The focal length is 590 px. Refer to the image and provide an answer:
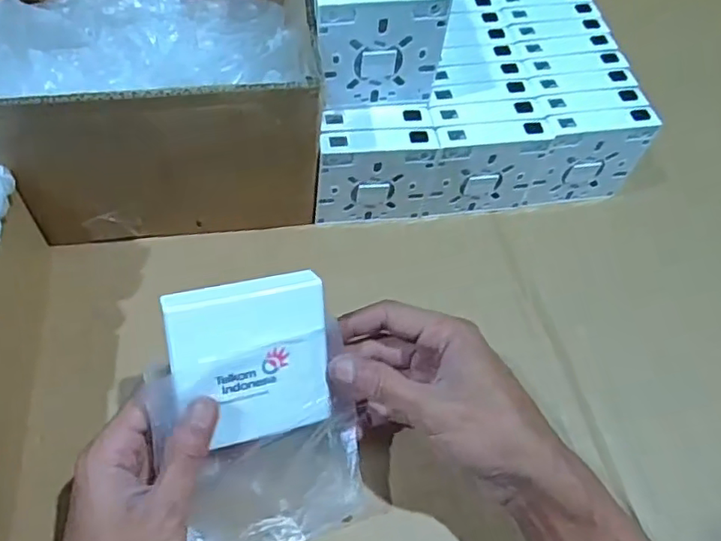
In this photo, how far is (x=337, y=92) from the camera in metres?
0.42

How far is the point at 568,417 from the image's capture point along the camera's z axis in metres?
0.42

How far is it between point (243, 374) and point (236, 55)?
294 millimetres

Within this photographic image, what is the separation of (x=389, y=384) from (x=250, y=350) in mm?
78

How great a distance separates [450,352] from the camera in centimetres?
34.0

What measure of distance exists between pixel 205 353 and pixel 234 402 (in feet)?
0.12

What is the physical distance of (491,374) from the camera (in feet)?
1.09

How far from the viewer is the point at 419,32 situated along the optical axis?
0.39 metres

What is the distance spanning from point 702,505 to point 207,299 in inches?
13.41

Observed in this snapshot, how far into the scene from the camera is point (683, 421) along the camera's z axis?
1.405 ft

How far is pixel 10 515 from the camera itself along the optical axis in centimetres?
34.6

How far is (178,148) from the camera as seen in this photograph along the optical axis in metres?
0.38

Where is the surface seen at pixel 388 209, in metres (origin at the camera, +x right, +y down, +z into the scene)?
(0.021, -0.050, 0.480)

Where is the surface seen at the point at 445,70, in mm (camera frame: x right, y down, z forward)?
(66, -159, 467)

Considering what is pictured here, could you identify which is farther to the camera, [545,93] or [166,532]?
[545,93]

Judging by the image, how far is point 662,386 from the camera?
1.444ft

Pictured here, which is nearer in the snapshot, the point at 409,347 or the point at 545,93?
the point at 409,347

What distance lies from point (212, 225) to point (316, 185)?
3.51 inches

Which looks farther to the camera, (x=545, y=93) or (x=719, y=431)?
(x=545, y=93)

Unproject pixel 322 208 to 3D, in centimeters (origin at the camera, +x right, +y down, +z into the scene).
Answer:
(-3.1, -5.0, 46.9)

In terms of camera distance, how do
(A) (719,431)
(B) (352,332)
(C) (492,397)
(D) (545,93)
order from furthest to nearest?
(D) (545,93), (A) (719,431), (B) (352,332), (C) (492,397)

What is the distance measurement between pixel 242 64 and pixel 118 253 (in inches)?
7.22

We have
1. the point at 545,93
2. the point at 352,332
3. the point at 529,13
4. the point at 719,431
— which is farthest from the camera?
the point at 529,13
